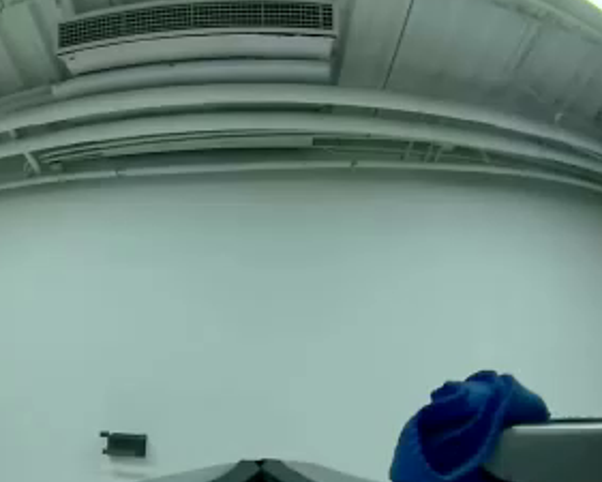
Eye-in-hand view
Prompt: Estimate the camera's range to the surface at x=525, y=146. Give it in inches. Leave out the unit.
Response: 72.3

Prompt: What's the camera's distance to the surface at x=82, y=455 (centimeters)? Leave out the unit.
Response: 96.9

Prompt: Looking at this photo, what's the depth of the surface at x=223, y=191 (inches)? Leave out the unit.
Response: 70.7

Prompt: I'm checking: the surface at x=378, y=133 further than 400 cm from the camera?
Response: no

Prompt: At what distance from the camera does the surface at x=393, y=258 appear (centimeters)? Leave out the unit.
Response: 167.8

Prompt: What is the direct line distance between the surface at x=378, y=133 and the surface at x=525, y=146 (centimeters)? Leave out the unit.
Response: 97.8

